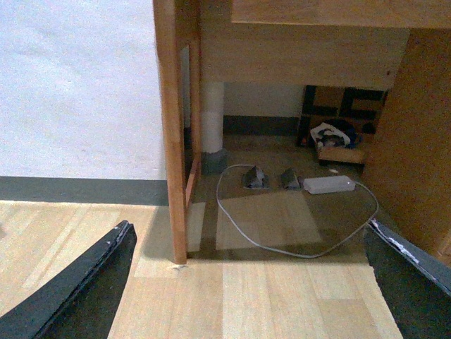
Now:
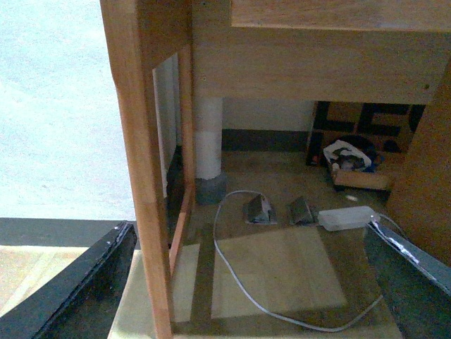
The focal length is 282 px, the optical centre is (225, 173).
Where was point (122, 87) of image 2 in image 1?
moved
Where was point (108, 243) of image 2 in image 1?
on the gripper
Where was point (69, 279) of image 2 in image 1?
on the gripper
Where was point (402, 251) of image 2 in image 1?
on the gripper
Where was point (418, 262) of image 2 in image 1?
on the gripper
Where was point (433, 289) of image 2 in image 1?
on the gripper
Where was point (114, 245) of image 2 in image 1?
on the gripper
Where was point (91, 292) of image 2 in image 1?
on the gripper
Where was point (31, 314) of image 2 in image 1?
on the gripper
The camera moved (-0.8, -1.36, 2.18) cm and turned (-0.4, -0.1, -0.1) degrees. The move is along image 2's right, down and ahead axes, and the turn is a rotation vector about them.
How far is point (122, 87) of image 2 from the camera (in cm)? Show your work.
Same point in image 1: it moved, so can't triangulate
Depth ≈ 30.0 cm
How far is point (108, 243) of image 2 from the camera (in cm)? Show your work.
Same point in image 1: it moves with the camera, so can't triangulate
Depth ≈ 8.5 cm
